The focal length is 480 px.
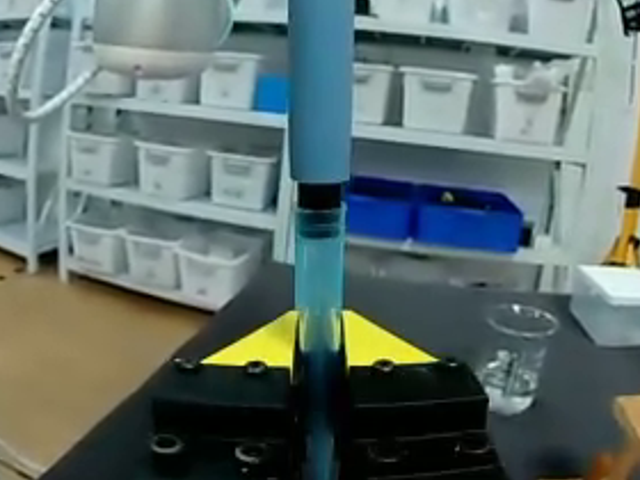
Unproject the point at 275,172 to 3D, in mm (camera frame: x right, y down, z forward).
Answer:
(-189, -284, 2024)

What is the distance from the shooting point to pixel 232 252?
6.955 feet

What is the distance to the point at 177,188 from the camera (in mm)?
2015

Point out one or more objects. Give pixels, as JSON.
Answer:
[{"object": "clear glass test tube", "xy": [318, 321]}, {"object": "clear glass beaker", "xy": [515, 357]}]

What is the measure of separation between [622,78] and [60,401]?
2.764 metres

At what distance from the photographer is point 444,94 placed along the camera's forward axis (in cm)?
171.6

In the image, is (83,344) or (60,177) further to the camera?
(60,177)

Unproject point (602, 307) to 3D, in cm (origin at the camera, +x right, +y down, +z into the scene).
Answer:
(33.3, 9.6, 50.5)

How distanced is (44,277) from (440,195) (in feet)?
6.651

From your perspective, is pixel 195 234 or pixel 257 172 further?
pixel 195 234

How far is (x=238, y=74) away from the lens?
1.891m

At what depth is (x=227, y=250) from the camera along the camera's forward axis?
6.978 feet

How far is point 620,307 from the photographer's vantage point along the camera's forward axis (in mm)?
482

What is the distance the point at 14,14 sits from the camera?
2018 mm

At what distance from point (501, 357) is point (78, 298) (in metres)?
2.182

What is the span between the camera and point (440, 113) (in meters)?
1.746

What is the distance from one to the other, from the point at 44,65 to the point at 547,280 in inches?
108.29

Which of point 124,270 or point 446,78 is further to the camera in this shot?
point 124,270
